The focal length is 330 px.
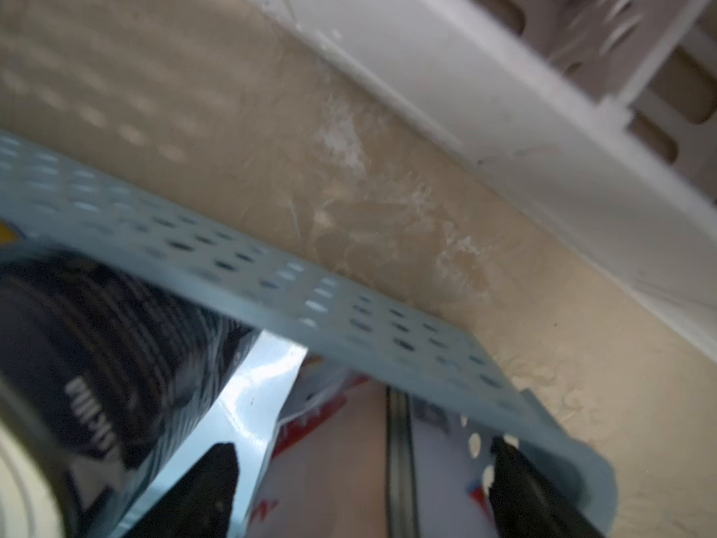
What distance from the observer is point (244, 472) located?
0.611ft

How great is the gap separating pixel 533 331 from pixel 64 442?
0.17 meters

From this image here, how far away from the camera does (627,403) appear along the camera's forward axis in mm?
167

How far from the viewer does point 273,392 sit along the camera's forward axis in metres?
0.17

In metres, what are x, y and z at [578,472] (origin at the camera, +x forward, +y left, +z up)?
(0.081, -0.054, -0.047)

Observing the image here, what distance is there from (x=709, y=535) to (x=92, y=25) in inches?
15.33

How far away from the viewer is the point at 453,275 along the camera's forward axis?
6.23 inches

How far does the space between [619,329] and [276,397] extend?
17.4 centimetres

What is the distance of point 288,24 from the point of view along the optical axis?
132 mm

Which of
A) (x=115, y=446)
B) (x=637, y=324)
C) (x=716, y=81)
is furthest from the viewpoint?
(x=637, y=324)

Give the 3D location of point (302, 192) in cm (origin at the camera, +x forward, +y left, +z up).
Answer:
(15.4, 2.5, 3.3)

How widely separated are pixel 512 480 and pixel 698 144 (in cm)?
14.7

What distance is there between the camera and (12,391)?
0.06m

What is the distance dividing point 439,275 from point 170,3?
0.519 ft

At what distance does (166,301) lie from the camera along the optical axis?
0.308 ft

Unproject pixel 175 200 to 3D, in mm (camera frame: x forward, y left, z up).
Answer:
(157, 85, 30)

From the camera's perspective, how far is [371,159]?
0.15 meters

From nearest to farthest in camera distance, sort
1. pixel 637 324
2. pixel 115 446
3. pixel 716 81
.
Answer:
pixel 115 446
pixel 716 81
pixel 637 324

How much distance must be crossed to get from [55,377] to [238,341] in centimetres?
7.0

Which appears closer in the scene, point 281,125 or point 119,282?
point 119,282

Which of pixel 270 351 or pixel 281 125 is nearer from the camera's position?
pixel 281 125

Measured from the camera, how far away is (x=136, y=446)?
0.08m

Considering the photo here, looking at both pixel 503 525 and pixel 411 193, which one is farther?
pixel 411 193
